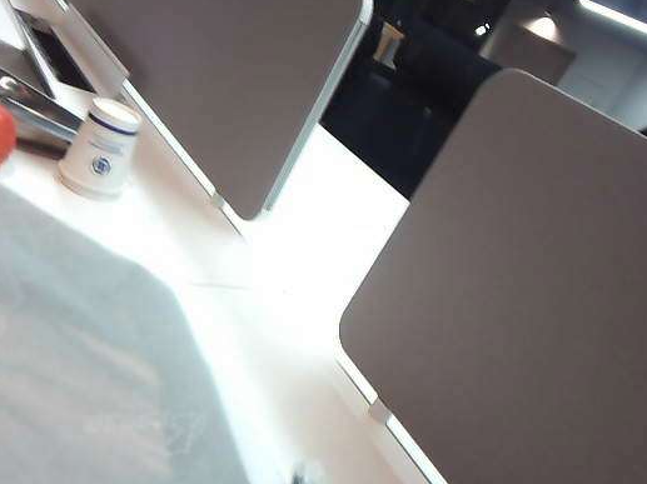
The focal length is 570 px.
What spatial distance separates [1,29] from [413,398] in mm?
851

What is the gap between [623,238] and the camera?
406mm

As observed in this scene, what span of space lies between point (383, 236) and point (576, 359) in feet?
2.235

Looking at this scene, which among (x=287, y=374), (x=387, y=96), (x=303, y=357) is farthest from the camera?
(x=387, y=96)

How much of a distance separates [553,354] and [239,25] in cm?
58.2

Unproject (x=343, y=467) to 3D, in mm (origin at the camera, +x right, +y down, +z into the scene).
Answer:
(17, 189, 472)

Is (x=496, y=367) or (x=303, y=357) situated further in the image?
(x=303, y=357)

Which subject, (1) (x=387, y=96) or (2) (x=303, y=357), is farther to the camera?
(1) (x=387, y=96)

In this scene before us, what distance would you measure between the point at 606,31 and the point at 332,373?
401.2 centimetres

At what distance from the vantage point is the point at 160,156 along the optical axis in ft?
2.859

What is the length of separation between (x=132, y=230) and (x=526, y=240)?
41.7 centimetres

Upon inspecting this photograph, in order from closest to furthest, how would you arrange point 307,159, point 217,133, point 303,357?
point 303,357 < point 217,133 < point 307,159

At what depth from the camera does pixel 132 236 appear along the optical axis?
627 millimetres

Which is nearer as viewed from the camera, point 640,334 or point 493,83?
point 640,334

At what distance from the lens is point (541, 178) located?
1.492ft

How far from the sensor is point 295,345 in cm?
60.1

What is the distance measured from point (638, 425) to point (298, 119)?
47.3 cm

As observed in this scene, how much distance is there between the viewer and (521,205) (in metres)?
0.465

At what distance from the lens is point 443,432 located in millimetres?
496

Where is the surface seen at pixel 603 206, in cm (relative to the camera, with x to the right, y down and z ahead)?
(20.7, -2.6, 41.8)

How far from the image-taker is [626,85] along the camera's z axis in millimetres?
3672

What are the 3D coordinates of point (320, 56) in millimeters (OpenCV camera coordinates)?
(-3, -212, 663)

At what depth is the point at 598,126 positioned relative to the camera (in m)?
0.427
